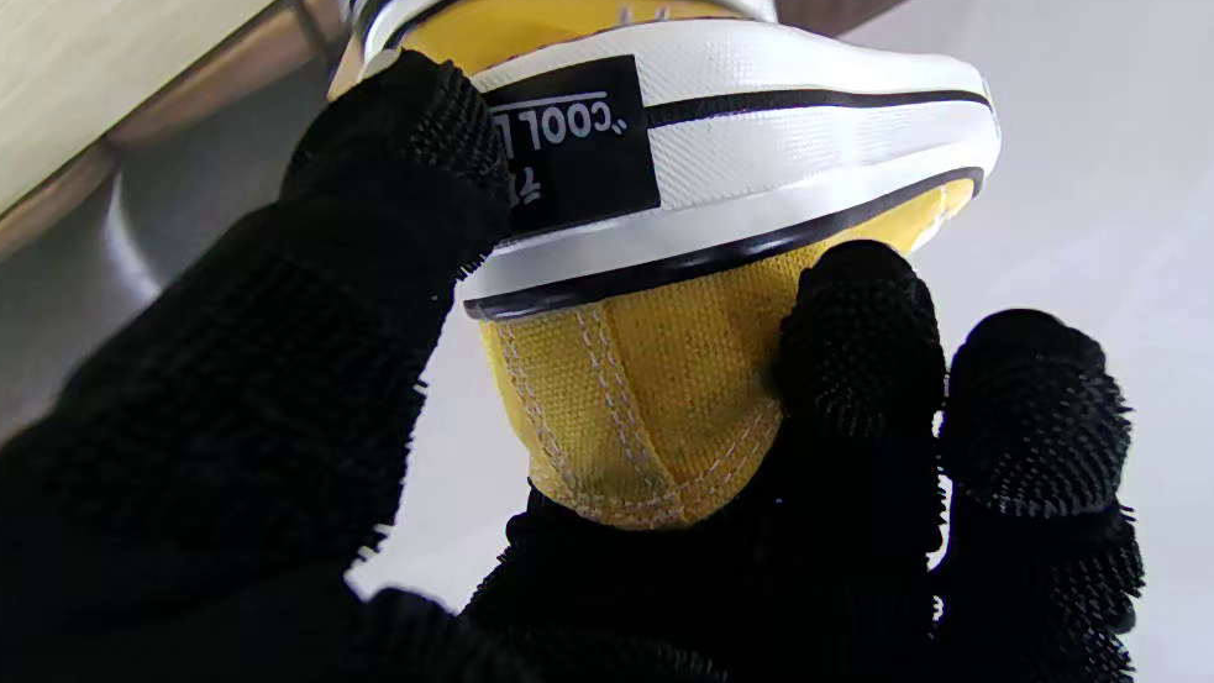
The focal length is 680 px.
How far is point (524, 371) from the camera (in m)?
0.113
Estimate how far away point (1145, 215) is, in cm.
36.2
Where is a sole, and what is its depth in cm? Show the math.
Pixel: (812, 127)
Edge pixels: (682, 22), (743, 264)
Size in pixels = sqrt((743 - 682)**2 + (264 - 22)**2) = 250 px
Actual size ~ 4.3 cm
Depth = focal length * actual size / size in pixels = 680 * 4.3 / 250 = 11.7 cm
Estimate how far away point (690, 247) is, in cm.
11.4
